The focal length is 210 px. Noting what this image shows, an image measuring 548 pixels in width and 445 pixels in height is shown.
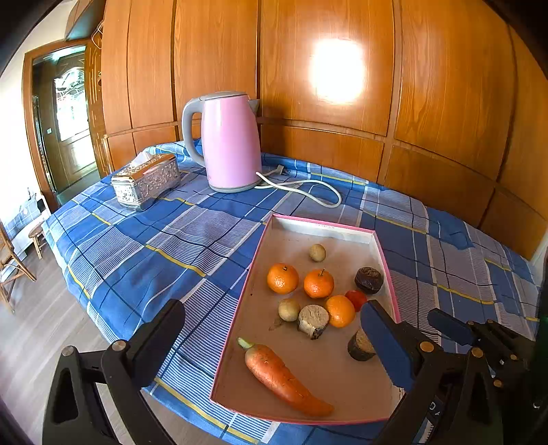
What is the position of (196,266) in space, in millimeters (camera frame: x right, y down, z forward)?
(-113, 42, 303)

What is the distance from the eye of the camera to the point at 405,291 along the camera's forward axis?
0.272 meters

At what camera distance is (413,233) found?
0.392 meters

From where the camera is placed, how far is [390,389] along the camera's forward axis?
6.21 inches

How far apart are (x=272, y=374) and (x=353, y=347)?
3.65 inches

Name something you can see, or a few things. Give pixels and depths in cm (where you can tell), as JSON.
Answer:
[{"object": "silver tissue box", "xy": [147, 180], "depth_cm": 44.1}, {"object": "white cord", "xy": [308, 192]}, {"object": "pink kettle", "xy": [229, 144], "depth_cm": 43.7}, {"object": "carrot", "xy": [283, 380], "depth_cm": 15.6}, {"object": "pink-rimmed tray", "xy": [350, 251], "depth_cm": 33.6}]

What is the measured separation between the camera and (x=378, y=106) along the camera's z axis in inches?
16.25

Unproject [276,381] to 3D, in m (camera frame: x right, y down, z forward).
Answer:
(0.004, 0.127, 0.155)

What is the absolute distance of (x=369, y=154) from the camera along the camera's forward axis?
501 millimetres

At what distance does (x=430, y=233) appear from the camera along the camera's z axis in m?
0.388

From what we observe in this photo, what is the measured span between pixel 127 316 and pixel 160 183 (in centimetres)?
37.5

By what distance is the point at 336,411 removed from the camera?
0.148 meters

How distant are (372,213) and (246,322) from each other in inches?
14.65

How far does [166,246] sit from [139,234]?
0.094m

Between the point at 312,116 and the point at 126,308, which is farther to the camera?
the point at 312,116

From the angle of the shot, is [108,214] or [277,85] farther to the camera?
[277,85]

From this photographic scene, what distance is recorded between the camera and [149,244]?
1.141ft

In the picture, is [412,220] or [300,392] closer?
[300,392]
